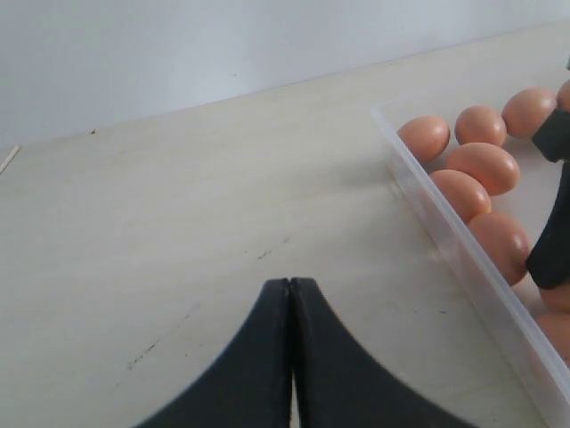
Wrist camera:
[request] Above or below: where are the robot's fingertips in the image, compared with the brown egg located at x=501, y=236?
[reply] below
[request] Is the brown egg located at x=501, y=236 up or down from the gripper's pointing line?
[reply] down
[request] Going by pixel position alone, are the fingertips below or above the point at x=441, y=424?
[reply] above
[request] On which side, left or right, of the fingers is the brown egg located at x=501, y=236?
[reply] right
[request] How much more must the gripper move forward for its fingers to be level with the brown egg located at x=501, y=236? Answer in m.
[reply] 0.154m
